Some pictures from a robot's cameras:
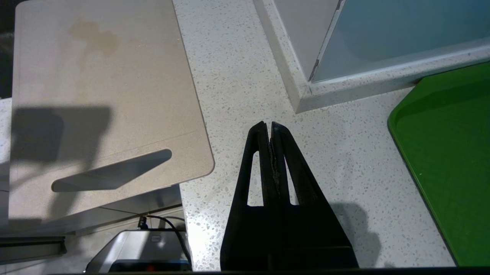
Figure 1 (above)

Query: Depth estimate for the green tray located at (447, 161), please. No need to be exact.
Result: Approximately 0.31 metres.
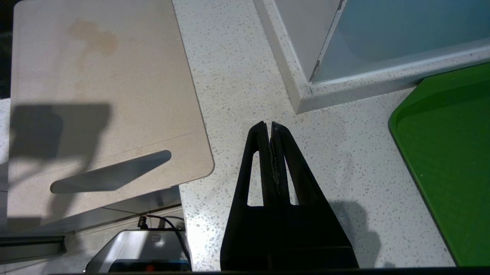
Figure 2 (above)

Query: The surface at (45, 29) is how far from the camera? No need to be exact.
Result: Approximately 0.39 metres.
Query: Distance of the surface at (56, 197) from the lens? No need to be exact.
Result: Approximately 0.30 metres.
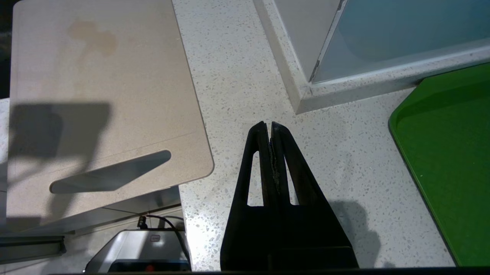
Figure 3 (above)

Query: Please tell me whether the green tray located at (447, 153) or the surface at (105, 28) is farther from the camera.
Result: The surface at (105, 28).
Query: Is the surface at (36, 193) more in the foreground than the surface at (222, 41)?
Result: Yes.
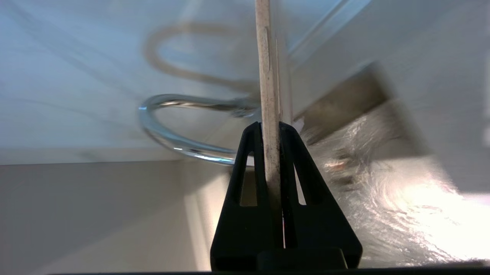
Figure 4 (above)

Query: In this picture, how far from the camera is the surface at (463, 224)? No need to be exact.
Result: Approximately 0.31 metres.
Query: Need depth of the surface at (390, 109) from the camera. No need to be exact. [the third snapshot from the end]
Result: Approximately 0.33 metres.
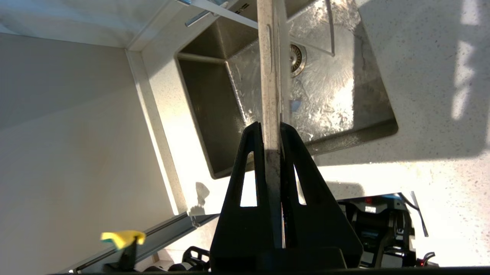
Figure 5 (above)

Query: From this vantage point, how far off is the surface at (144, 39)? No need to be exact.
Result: Approximately 0.77 metres.
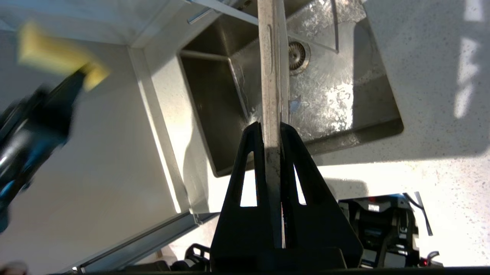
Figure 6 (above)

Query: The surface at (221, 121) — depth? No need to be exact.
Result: Approximately 0.80 metres.
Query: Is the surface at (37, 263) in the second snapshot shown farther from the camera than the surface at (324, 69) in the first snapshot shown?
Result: Yes.
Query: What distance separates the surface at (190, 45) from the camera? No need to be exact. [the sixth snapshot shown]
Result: Approximately 0.74 metres.
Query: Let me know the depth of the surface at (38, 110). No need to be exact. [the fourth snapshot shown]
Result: Approximately 0.47 metres.
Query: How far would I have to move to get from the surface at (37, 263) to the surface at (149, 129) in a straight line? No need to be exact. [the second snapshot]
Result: Approximately 1.14 metres.
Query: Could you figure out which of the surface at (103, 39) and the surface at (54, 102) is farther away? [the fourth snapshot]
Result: The surface at (54, 102).
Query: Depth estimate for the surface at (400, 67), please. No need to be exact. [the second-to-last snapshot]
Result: Approximately 0.39 metres.
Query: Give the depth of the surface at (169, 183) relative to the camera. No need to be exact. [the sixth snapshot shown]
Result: Approximately 0.82 metres.
